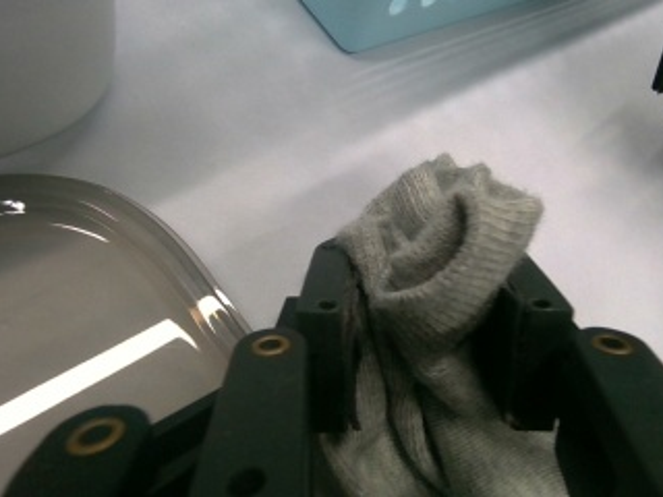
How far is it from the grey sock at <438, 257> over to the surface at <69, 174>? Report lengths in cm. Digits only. 8.7
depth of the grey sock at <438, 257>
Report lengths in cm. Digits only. 8.1
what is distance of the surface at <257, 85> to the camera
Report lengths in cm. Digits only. 13.6
